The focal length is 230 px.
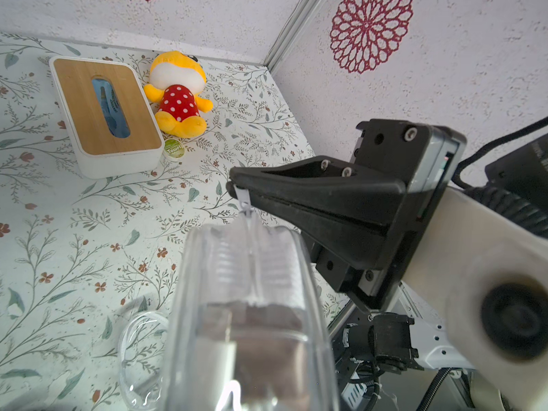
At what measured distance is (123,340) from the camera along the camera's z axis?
0.921 feet

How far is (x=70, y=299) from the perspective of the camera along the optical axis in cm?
28.1

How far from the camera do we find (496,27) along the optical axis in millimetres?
470

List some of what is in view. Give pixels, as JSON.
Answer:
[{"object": "clear pouch", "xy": [247, 284]}]

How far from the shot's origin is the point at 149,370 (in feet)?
0.991

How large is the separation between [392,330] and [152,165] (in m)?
0.512

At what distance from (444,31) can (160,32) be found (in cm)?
63.6

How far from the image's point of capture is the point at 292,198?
0.113 m

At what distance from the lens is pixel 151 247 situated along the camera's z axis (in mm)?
357

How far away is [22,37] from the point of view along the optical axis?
385 millimetres

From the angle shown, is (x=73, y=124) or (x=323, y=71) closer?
(x=73, y=124)

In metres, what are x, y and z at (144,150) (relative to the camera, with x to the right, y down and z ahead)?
(-0.206, -0.081, 0.349)

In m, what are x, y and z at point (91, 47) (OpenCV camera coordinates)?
(-0.366, -0.298, 0.433)

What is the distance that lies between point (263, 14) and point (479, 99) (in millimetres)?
565

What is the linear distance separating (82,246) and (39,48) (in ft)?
1.150

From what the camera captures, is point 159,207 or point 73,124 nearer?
point 73,124

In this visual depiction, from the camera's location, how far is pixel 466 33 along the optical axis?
0.498 m

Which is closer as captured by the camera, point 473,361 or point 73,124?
point 473,361
